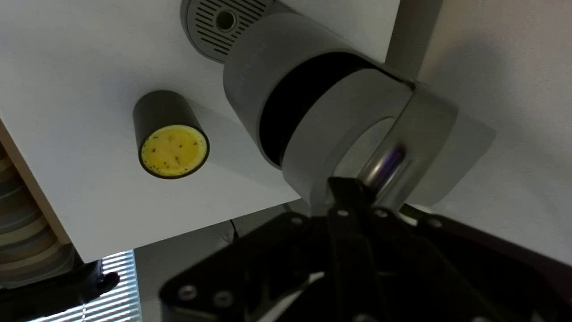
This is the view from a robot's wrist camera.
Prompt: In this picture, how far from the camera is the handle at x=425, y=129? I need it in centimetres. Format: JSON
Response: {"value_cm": 19.1}

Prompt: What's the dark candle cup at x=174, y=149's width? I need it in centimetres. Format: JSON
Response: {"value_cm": 8.4}

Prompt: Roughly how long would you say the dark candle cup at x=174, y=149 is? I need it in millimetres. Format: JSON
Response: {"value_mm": 131}

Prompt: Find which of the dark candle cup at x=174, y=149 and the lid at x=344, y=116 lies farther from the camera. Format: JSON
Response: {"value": "dark candle cup"}

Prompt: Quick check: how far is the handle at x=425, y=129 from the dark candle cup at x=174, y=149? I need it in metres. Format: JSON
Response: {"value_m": 0.340}

